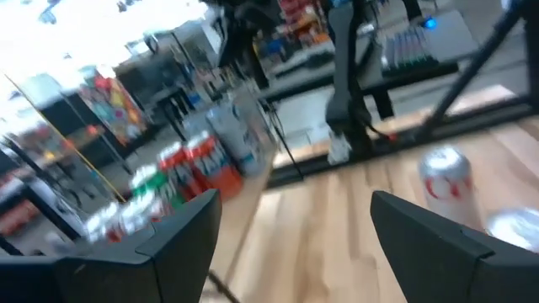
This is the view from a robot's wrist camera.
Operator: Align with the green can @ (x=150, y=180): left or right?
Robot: For the green can @ (x=150, y=180), it's left.
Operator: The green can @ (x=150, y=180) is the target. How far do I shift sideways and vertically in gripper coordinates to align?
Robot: The alignment correction needed for the green can @ (x=150, y=180) in gripper coordinates is 8.2 in to the left and 5.3 in down.
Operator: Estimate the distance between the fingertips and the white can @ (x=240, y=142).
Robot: The fingertips are 16.6 in from the white can @ (x=240, y=142).
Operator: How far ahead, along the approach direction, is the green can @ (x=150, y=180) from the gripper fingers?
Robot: Estimated 11.8 in.
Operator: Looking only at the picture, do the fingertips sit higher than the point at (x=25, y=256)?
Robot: Yes.
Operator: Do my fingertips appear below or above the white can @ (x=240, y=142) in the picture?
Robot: The fingertips appear below the white can @ (x=240, y=142) in the picture.
